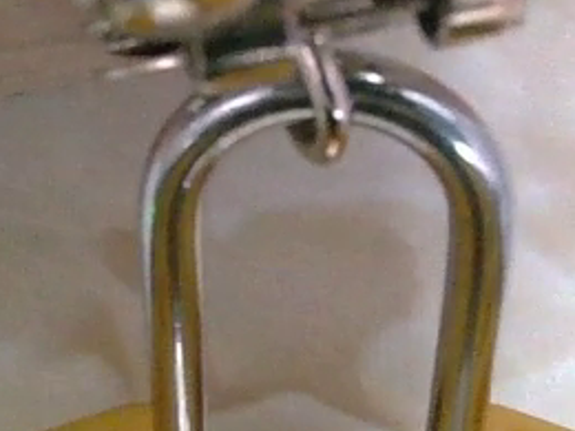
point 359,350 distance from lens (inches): 4.4
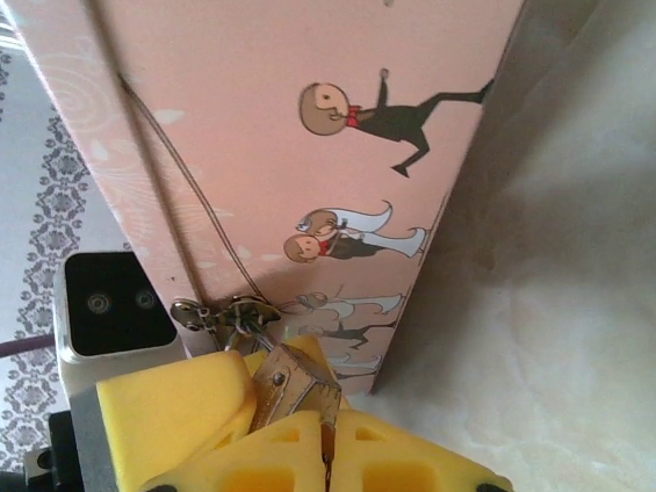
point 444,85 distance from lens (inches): 3.4
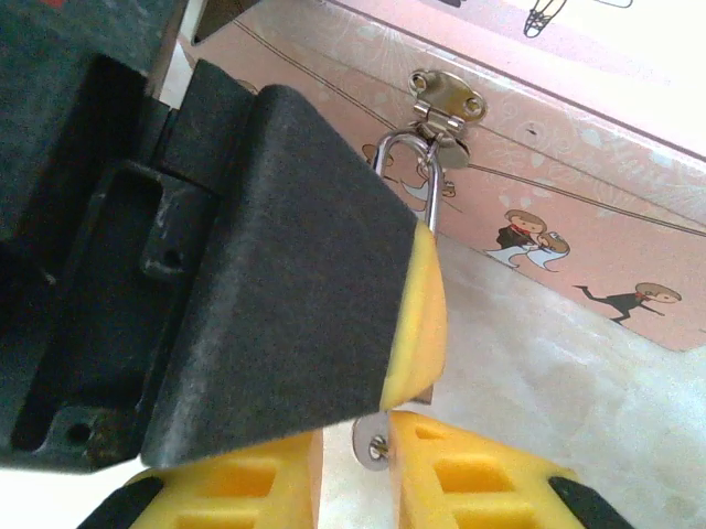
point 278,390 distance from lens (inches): 2.4
